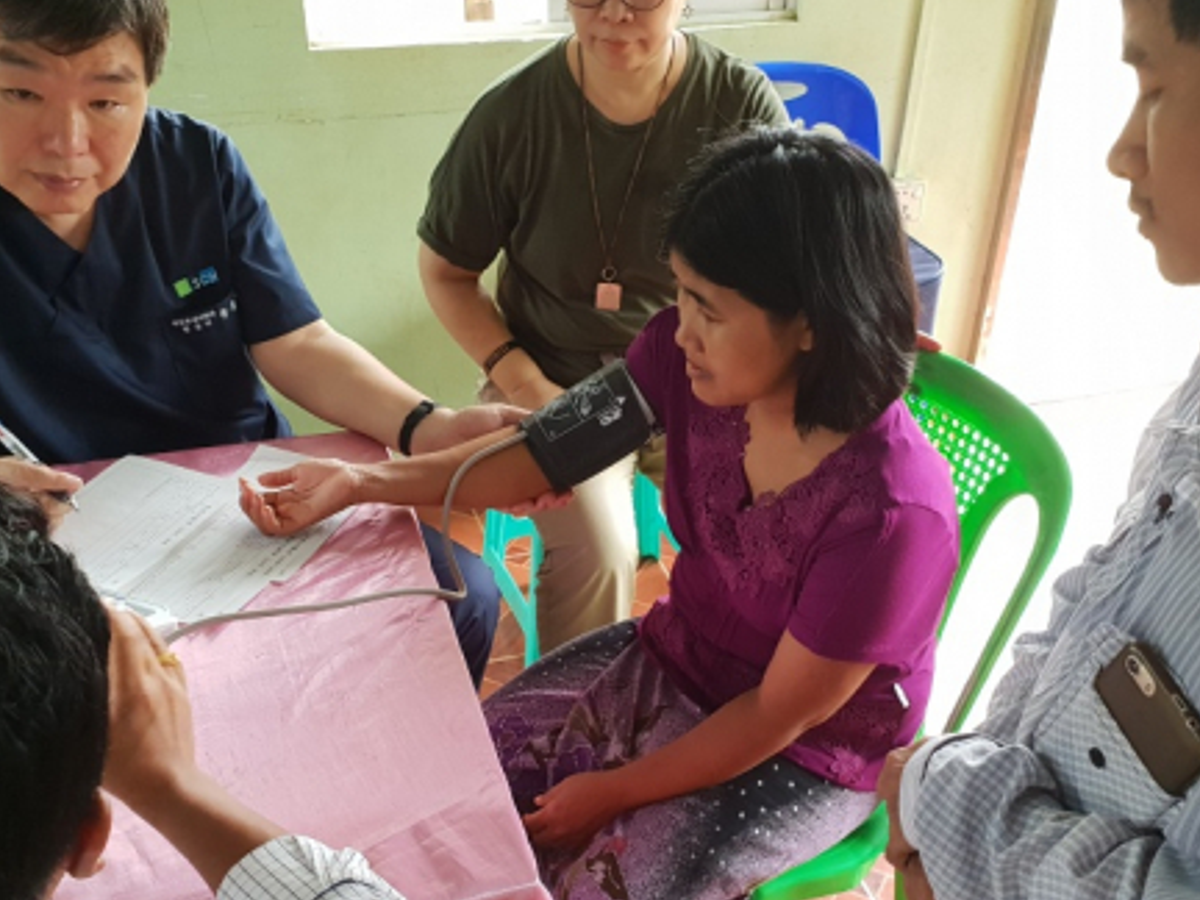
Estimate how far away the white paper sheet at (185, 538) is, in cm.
120.8
